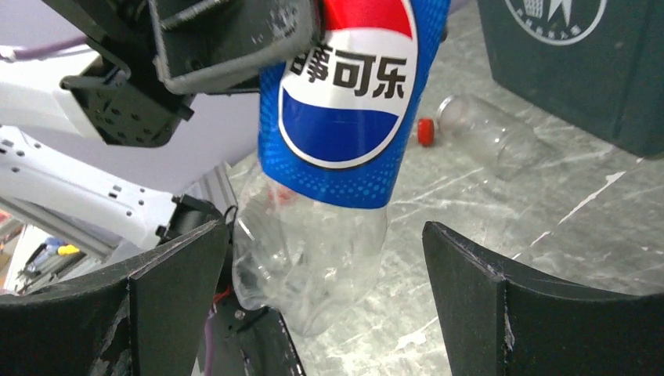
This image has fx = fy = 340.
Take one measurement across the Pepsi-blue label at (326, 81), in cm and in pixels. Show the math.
Physical size ≈ 4.1 cm
Edges: (277, 66), (415, 110)
Apparent size = √((415 - 277)² + (110 - 66)²) = 145 px
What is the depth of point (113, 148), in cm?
62.3
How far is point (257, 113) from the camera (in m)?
0.711
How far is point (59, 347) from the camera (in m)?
0.061
